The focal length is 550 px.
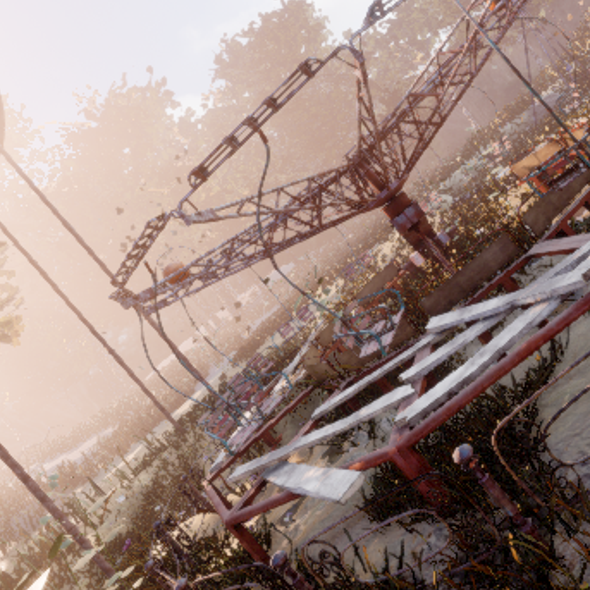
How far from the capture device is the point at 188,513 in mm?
14622

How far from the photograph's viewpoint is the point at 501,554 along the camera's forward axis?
4035 millimetres

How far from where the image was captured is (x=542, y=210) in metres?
7.16

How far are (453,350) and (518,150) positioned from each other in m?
22.9

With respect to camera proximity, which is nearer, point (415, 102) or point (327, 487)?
point (327, 487)

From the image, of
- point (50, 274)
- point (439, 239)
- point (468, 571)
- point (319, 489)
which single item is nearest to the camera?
point (468, 571)

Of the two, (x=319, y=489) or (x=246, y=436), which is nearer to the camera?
(x=319, y=489)

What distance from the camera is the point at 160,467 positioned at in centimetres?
1739

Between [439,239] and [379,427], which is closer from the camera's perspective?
[379,427]

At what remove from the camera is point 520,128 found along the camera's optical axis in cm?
3273

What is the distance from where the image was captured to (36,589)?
4002 mm

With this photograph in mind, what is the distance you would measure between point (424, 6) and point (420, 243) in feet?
212

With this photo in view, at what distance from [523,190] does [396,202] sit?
6.83m

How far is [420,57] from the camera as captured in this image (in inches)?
2986

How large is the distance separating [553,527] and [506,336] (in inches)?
70.5

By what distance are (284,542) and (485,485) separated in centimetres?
455

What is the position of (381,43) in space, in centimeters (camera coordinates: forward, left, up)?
(6417, -1064, 3064)

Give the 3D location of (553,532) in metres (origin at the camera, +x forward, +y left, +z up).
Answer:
(4.06, -1.93, -1.75)

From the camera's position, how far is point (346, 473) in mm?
5271

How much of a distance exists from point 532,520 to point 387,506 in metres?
2.26

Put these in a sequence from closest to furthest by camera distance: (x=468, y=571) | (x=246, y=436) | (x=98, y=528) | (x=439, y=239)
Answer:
(x=468, y=571), (x=246, y=436), (x=439, y=239), (x=98, y=528)

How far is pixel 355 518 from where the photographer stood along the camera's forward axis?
7013 millimetres

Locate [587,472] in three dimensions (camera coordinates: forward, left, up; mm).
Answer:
(4287, -2337, -1395)
